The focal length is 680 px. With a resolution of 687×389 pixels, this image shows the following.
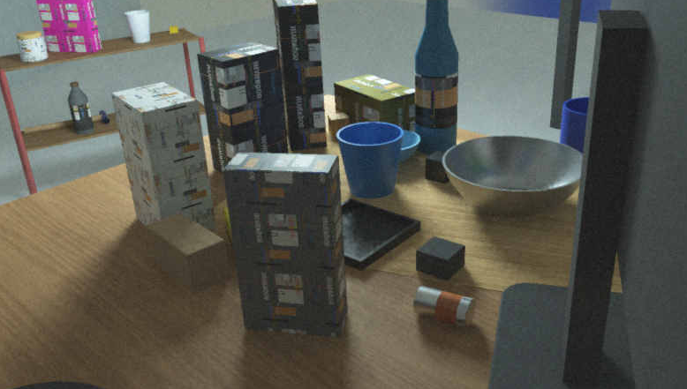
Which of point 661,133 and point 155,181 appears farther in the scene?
point 155,181

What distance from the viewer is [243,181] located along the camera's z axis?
1.802 ft

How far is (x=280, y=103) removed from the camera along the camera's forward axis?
922mm

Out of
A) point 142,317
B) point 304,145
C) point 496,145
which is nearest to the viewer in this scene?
point 142,317

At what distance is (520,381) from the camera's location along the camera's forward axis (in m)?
0.522

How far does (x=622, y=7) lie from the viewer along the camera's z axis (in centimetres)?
55.9

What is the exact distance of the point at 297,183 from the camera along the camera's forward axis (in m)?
0.541

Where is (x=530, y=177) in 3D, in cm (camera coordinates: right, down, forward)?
(23.5, -2.1, 85.1)

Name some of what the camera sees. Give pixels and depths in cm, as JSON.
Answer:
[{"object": "block", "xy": [440, 258], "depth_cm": 66.5}, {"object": "box", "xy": [300, 66], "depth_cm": 95.6}, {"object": "battery", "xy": [444, 306], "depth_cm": 59.9}]

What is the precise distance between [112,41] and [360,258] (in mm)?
2259

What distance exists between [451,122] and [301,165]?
0.451 meters

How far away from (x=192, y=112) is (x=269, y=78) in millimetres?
194

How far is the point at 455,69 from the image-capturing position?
92.2 centimetres

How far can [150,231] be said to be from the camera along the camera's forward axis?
0.709 meters

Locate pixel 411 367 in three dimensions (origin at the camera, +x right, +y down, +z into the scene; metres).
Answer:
(0.056, 0.143, 0.559)

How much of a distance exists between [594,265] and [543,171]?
39.1 centimetres

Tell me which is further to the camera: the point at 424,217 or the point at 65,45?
the point at 65,45

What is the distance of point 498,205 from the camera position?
29.42 inches
